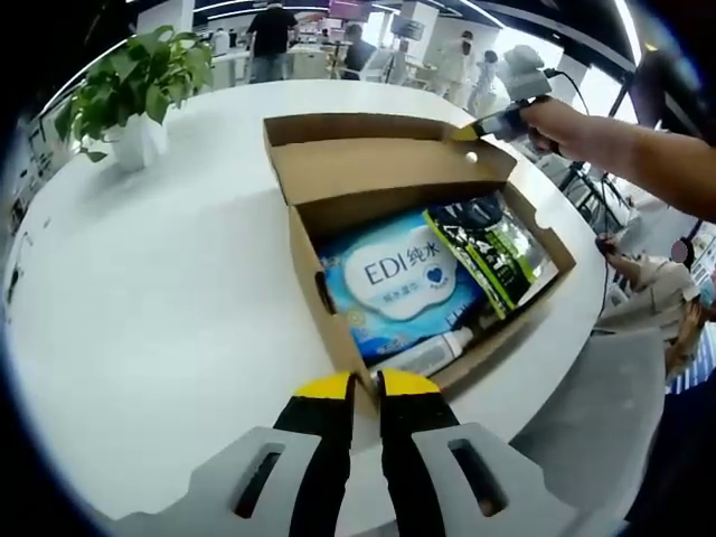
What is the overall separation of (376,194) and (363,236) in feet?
0.139

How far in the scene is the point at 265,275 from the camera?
228 mm

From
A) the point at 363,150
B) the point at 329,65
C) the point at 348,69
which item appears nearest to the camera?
the point at 363,150

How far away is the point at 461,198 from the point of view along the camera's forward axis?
0.846 feet

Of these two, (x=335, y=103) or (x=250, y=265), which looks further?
(x=335, y=103)

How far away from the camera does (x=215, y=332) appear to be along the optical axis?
182 millimetres

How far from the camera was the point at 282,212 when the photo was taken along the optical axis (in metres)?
0.281

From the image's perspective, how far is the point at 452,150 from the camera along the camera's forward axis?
0.275m

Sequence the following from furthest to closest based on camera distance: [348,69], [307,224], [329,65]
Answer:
[329,65], [348,69], [307,224]

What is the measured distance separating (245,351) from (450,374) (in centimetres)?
17.1

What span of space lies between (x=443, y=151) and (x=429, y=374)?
25.7 cm

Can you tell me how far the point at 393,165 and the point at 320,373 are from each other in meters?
0.208

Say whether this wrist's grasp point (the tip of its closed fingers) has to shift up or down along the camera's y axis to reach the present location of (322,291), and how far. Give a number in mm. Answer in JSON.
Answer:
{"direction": "up", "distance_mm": 36}

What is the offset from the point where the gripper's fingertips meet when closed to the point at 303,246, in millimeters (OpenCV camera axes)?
(-39, -63, 25)

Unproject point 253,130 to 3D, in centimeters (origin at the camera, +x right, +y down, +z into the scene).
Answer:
(-24.4, -29.2, 40.3)

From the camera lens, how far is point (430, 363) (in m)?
0.177

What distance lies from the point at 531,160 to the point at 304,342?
2806 millimetres

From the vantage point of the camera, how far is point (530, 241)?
0.792 feet

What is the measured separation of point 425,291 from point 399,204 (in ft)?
0.283

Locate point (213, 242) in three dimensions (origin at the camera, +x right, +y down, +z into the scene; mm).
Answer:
(-182, -29, 236)

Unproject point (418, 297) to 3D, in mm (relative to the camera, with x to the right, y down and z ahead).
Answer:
(46, 27, 203)

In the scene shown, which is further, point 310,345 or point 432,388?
point 310,345

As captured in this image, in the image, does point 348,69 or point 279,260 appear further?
point 348,69

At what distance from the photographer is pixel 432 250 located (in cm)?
21.9

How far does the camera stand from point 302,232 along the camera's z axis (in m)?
0.150

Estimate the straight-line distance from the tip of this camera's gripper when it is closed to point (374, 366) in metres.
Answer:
0.055

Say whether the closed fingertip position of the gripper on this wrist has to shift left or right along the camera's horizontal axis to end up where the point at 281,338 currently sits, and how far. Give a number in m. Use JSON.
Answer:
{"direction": "left", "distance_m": 0.075}
